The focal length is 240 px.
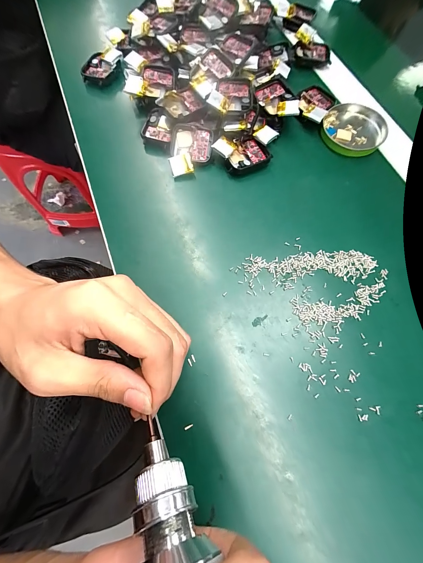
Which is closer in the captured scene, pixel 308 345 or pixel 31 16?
pixel 308 345

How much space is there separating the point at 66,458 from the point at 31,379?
0.163m

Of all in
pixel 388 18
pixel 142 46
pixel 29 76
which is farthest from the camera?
pixel 388 18

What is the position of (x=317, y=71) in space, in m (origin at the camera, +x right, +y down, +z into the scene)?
(0.131, -0.260, 0.302)

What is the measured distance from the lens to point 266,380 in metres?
0.187

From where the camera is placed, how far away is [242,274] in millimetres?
215

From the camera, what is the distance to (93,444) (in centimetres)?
24.4

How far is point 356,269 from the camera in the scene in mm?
214

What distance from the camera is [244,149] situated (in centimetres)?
24.9

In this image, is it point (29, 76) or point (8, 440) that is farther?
point (29, 76)

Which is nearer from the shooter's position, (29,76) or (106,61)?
(106,61)

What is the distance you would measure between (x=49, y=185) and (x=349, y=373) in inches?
50.54

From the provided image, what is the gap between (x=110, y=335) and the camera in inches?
4.66

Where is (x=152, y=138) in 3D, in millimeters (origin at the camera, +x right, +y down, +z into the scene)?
(-62, -149, 255)

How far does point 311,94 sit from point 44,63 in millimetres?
500

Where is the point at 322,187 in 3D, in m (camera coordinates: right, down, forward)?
(0.109, -0.093, 0.242)

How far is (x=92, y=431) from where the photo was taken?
0.242 meters

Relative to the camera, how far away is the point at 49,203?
40.61 inches

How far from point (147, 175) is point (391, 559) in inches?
13.90

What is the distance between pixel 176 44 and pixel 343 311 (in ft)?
1.066

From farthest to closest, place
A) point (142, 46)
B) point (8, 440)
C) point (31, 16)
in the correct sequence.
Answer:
point (31, 16) > point (142, 46) > point (8, 440)

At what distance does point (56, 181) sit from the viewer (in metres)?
1.059

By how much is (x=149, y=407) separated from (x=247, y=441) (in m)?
0.091
